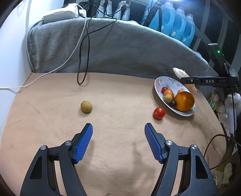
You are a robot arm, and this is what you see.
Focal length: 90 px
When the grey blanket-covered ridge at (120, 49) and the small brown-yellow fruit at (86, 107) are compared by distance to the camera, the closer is the small brown-yellow fruit.
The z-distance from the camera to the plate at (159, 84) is 0.299 m.
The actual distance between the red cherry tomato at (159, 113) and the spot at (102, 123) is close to 0.138 m.
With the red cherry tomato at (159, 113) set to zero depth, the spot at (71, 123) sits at -0.040 m.
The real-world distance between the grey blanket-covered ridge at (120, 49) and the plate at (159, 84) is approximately 0.176 m.
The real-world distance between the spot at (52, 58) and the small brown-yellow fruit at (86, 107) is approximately 0.226 m.
